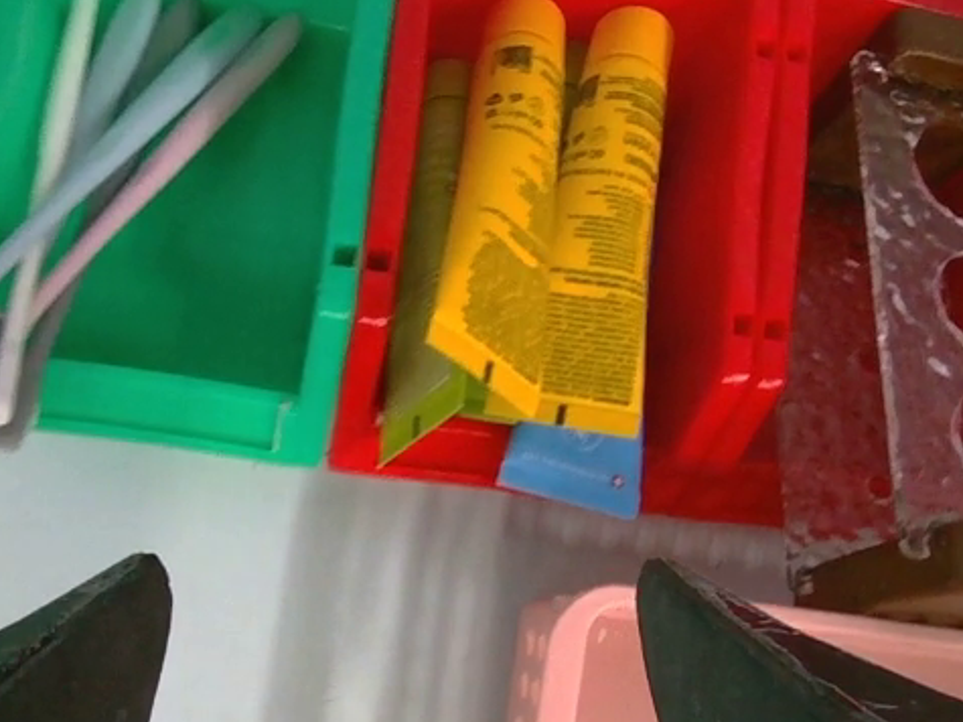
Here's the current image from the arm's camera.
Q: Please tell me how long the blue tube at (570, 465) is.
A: 0.045 meters
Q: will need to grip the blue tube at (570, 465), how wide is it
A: 0.022 meters
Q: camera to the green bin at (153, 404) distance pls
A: 0.272 meters
